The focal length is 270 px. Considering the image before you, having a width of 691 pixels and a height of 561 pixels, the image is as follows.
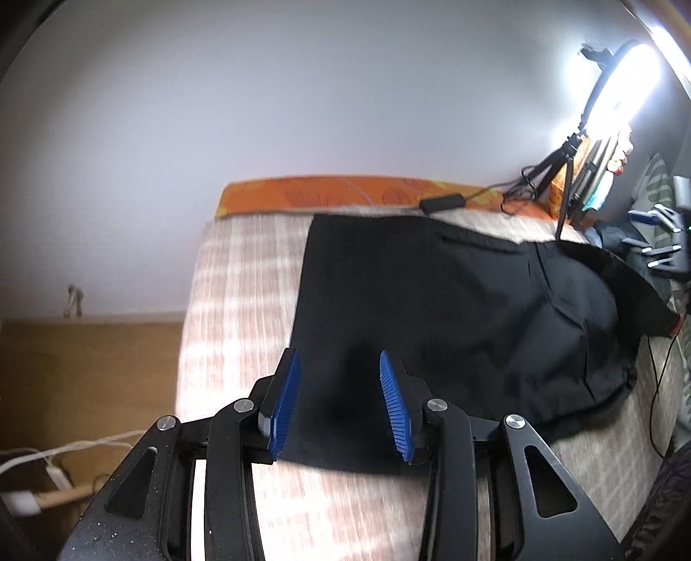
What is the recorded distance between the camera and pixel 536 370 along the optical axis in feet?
0.61

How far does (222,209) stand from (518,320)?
349mm

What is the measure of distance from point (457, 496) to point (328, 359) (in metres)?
0.14

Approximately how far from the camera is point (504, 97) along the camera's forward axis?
0.27 meters

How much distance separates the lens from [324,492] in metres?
0.12

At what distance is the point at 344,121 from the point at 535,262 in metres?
0.31

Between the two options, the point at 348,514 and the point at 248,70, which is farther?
the point at 248,70

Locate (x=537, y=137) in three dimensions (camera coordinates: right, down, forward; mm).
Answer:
(351, -271, 315)

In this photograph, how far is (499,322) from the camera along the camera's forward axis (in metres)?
0.21

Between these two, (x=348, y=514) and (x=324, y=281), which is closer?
(x=348, y=514)

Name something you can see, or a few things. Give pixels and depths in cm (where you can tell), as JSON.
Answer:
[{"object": "beige checked bed cover", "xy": [233, 302], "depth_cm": 20.3}, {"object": "black pants", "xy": [454, 319], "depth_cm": 20.2}, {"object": "black adapter", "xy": [443, 202], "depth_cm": 31.8}, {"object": "bright ring light", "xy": [622, 82]}, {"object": "orange patterned sheet", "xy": [346, 196], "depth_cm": 31.9}, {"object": "wooden floor", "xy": [87, 371]}]

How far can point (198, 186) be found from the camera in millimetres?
318

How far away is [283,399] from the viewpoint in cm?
8.3

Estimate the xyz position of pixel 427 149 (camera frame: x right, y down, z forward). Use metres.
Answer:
(0.131, -0.212, 0.346)

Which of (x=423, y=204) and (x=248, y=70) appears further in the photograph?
(x=423, y=204)

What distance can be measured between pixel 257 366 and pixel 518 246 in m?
0.33

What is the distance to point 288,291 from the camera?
0.21 m

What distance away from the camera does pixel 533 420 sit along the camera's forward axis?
157 millimetres
